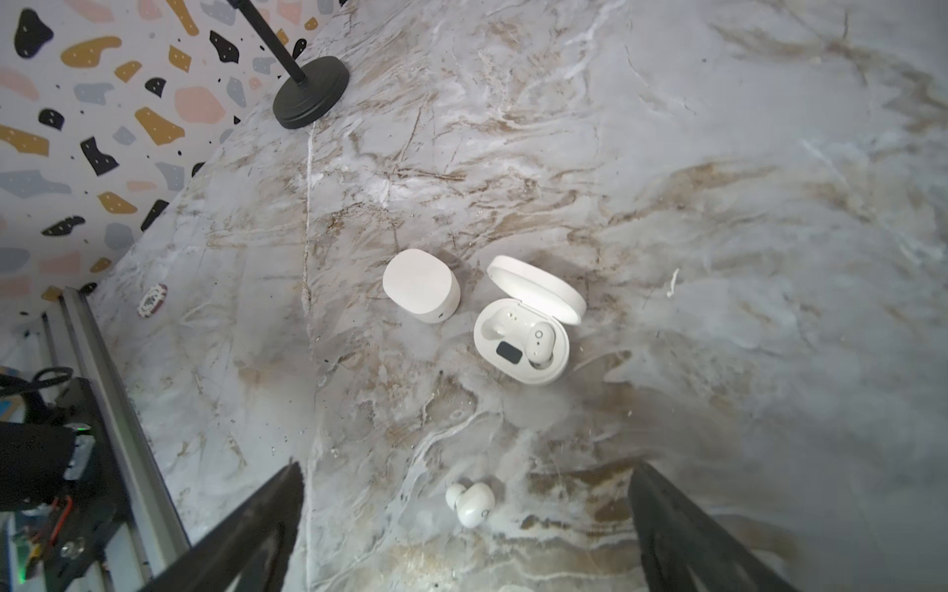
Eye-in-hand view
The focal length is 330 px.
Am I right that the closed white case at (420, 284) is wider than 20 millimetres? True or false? True
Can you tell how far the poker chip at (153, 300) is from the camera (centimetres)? 38.6
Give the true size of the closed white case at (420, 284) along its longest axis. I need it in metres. 0.061
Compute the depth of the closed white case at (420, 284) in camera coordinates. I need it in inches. 9.1
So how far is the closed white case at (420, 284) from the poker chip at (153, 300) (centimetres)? 36.7
